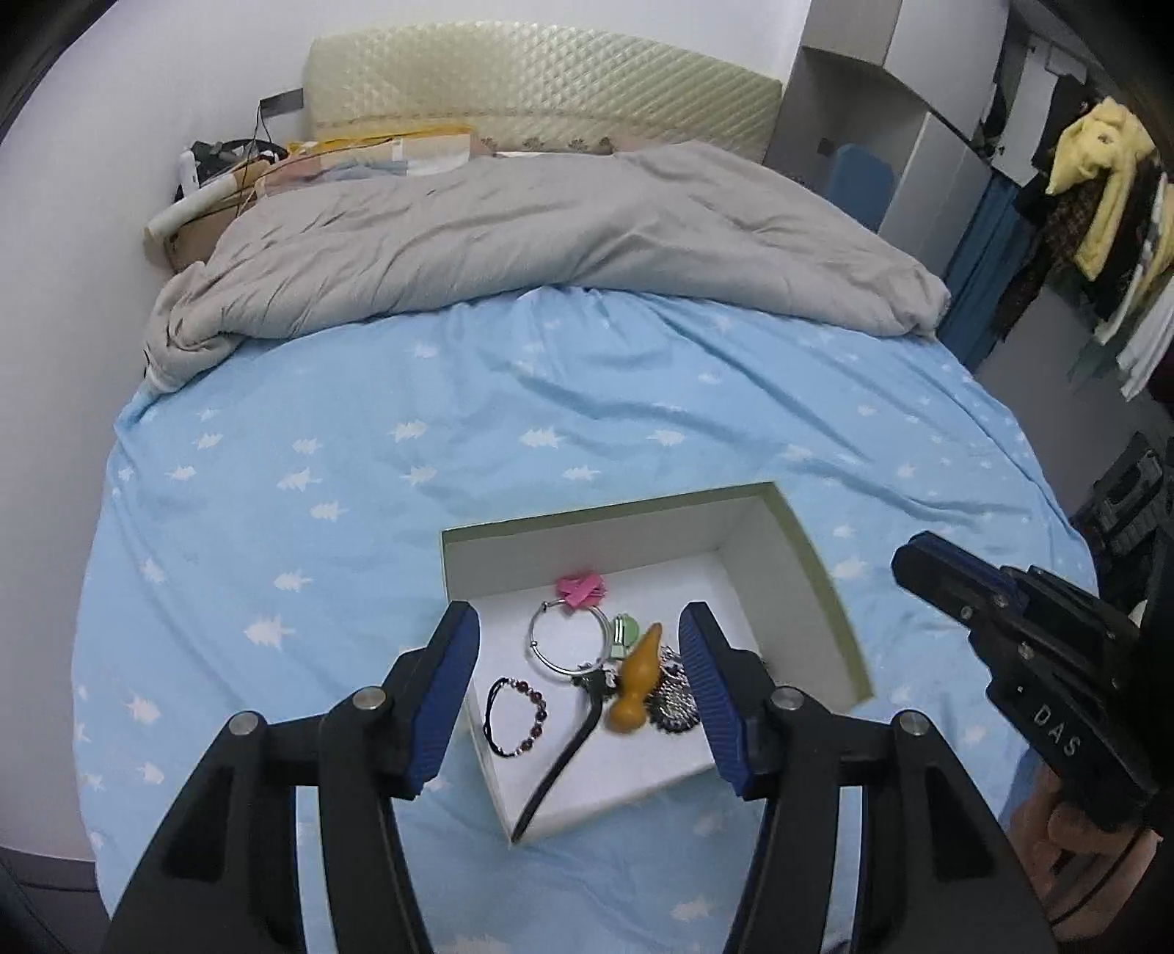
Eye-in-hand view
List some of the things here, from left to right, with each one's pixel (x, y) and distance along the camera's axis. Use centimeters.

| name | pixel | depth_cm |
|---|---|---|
| pink hair clip | [586, 590] | 34.5 |
| orange gourd-shaped object | [640, 671] | 30.7 |
| silver metal jewelry | [672, 707] | 30.9 |
| gray blanket | [696, 220] | 78.9 |
| white cardboard box | [742, 552] | 36.4 |

